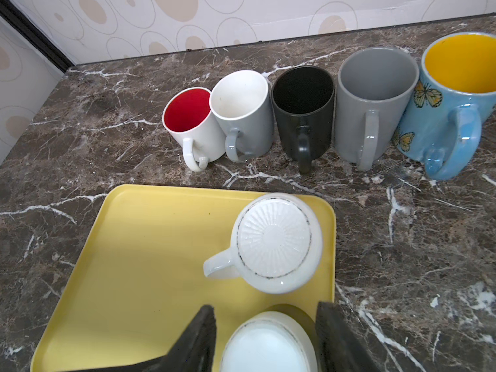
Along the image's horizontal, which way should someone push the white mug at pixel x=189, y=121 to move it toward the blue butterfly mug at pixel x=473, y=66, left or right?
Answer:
right
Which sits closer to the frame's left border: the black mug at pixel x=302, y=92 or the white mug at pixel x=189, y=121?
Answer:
the white mug
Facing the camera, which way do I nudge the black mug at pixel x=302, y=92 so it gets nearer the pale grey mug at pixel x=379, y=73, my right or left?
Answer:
left
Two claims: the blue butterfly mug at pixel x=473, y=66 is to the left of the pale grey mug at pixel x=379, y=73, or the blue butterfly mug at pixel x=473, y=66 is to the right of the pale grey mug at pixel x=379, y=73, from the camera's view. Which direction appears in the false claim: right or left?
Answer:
left
